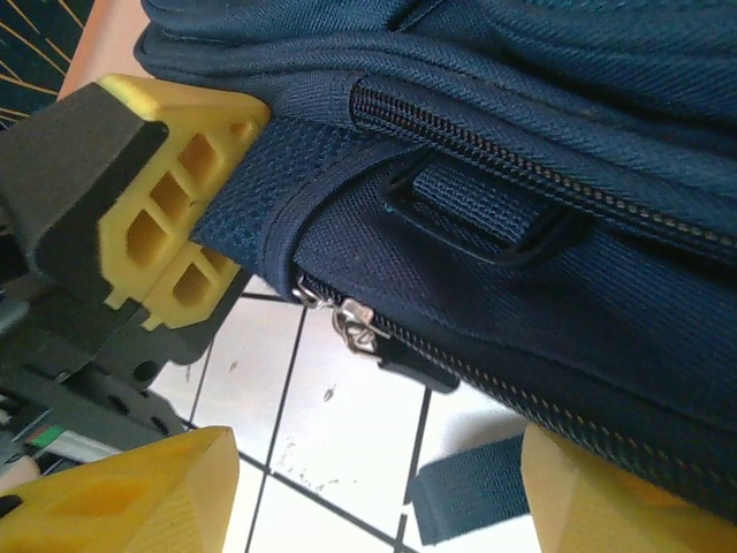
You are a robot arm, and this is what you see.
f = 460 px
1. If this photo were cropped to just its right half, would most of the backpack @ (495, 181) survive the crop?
Yes.
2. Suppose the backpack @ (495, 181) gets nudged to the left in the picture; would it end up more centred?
Yes.
